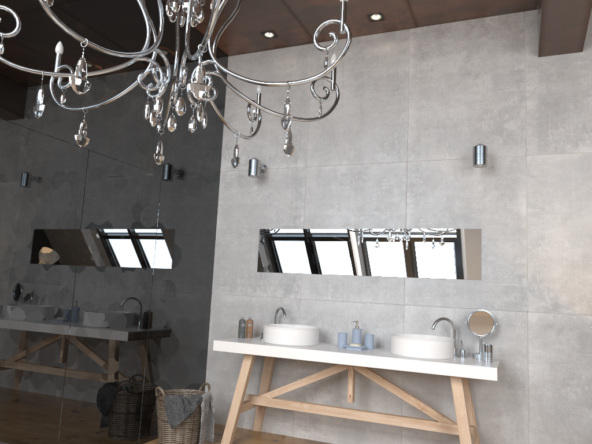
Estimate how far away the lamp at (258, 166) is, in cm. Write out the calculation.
Edge pixels: (255, 157), (255, 177)
True size ≈ 17.2 cm
Size in the image = 177 - 157 = 20 px
Focal length ≈ 510 px
Depth = focal length × true size / size in the image = 510 × 17.2 / 20 = 438.6 cm
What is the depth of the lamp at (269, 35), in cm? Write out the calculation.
Edge pixels: (261, 32), (277, 35)
True size ≈ 14.2 cm
Size in the image = √((277 - 261)² + (35 - 32)²) = 16 px
Depth = focal length × true size / size in the image = 510 × 14.2 / 16 = 452.6 cm
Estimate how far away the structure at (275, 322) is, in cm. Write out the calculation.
Edge pixels: (282, 307), (262, 339)
True size ≈ 31.5 cm
Size in the image = √((282 - 262)² + (339 - 307)²) = 38 px
Depth = focal length × true size / size in the image = 510 × 31.5 / 38 = 422.8 cm
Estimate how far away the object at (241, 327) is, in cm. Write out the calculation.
Edge pixels: (242, 317), (241, 338)
True size ≈ 17.4 cm
Size in the image = √((242 - 241)² + (338 - 317)²) = 21 px
Depth = focal length × true size / size in the image = 510 × 17.4 / 21 = 422.6 cm
